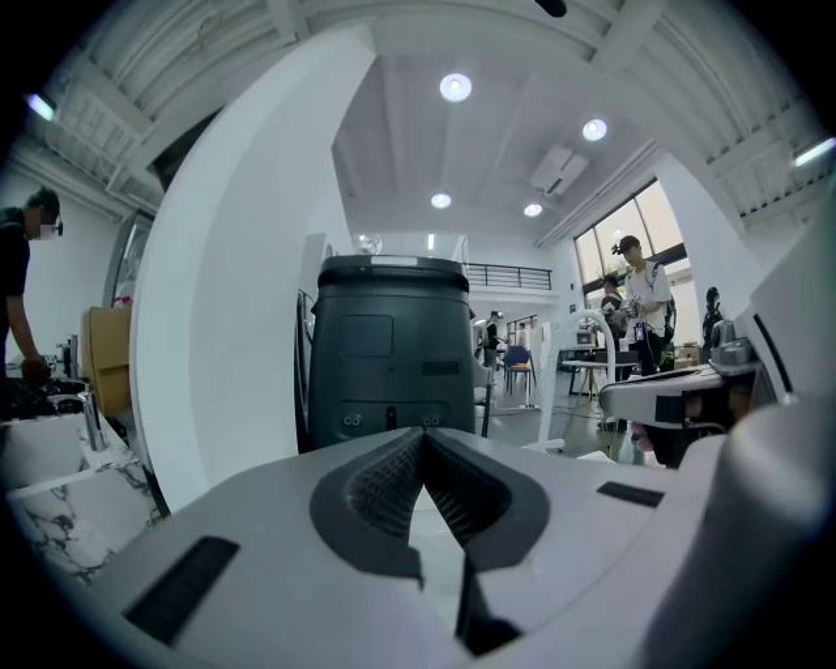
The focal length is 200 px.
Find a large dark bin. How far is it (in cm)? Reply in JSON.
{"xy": [389, 358], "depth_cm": 55.9}
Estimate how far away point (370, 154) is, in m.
3.96
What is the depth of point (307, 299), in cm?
92.9
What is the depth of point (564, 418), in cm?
179.4
